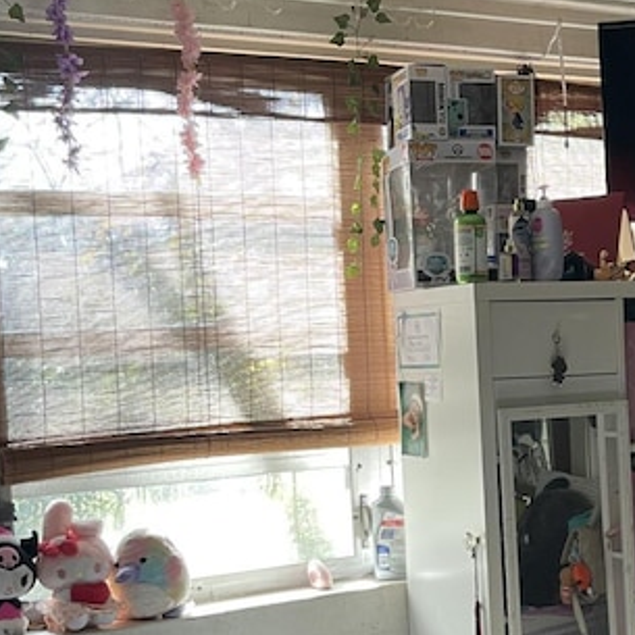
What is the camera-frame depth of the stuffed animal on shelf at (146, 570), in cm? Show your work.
Edge pixels: (144, 530), (144, 622)
Actual size across the view ≈ 21.2 cm
Size in pixels = 622 − 530 = 92 px
Focal length ≈ 1340 px
Distance from the camera = focal length × actual size / size in pixels = 1340 × 21.2 / 92 = 308.8 cm
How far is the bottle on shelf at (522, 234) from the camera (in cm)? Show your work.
Edge pixels: (523, 197), (522, 281)
Actual size across the view ≈ 19.9 cm
Size in pixels = √((523 − 522)² + (281 − 197)²) = 84 px
Distance from the camera = focal length × actual size / size in pixels = 1340 × 19.9 / 84 = 317.5 cm
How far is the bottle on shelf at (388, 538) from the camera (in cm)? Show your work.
Edge pixels: (388, 486), (388, 580)
Actual size across the view ≈ 24.3 cm
Size in pixels = 580 − 486 = 94 px
Distance from the camera = focal length × actual size / size in pixels = 1340 × 24.3 / 94 = 346.4 cm
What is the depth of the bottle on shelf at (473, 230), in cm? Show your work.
Edge pixels: (469, 188), (471, 282)
Actual size across the view ≈ 21.6 cm
Size in pixels = √((471 − 469)² + (282 − 188)²) = 94 px
Distance from the camera = focal length × actual size / size in pixels = 1340 × 21.6 / 94 = 307.9 cm
